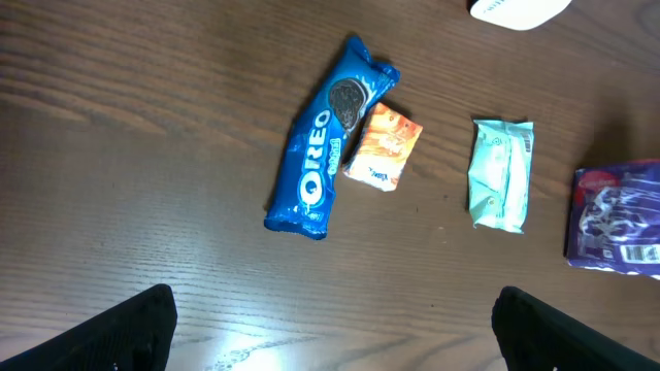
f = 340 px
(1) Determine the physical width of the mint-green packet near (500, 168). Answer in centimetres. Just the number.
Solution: 6.5
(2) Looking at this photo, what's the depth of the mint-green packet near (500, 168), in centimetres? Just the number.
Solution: 35.9
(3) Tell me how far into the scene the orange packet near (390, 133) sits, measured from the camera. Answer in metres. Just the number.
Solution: 0.314
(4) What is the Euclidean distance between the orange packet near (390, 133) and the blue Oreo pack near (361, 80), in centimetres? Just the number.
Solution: 5.5
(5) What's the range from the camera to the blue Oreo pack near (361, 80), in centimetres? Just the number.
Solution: 30.2
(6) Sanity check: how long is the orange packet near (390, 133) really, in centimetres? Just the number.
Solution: 7.2
